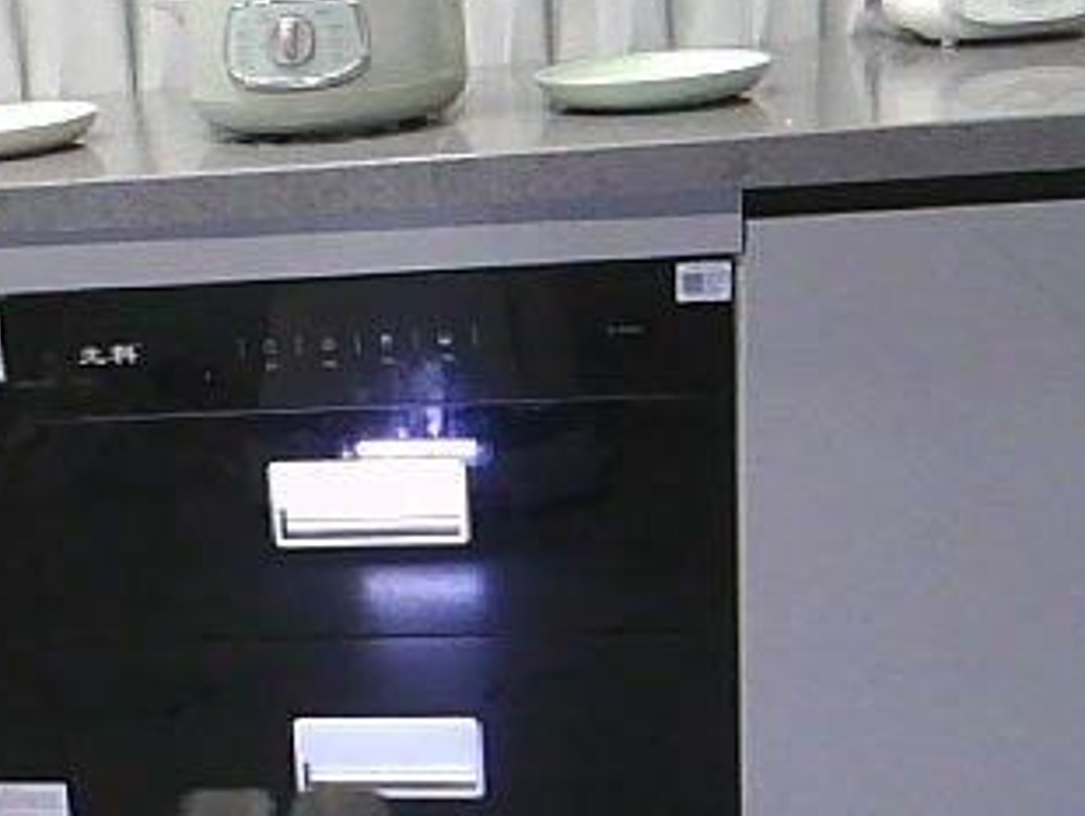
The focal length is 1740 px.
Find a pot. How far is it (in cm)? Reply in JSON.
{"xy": [344, 47], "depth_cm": 138.6}
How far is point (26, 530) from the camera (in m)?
1.477
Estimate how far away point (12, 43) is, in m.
1.984
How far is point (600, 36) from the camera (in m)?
1.873
